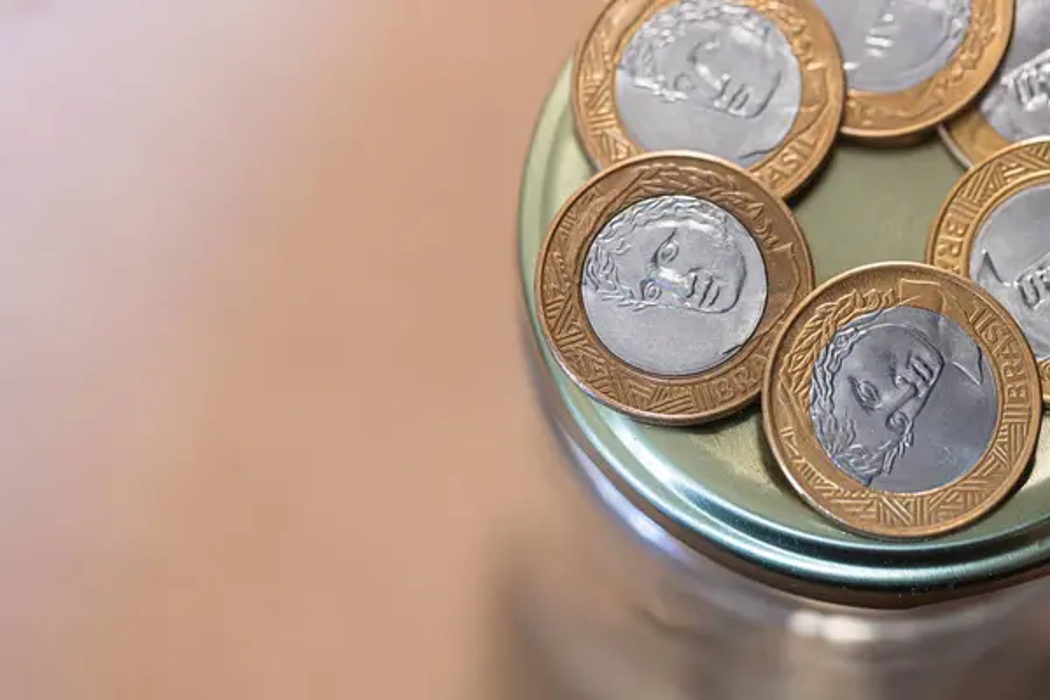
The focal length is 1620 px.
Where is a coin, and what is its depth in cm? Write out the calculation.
Pixel: (900, 399)
Opposite edges: (784, 333), (1022, 469)
Apparent size = sqrt((1022 - 784)^2 + (469 - 333)^2) = 274 px
Actual size: about 2.6 cm
Distance = focal length * actual size / apparent size = 1620 * 2.6 / 274 = 15.4 cm
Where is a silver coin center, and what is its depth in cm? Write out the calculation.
Pixel: (674, 286)
Opposite edges: (583, 280), (767, 287)
Apparent size = sqrt((767 - 583)^2 + (287 - 280)^2) = 184 px
Actual size: about 1.8 cm
Distance = focal length * actual size / apparent size = 1620 * 1.8 / 184 = 15.8 cm
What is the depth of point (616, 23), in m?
0.169
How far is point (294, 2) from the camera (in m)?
0.196
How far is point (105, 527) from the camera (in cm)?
17.7
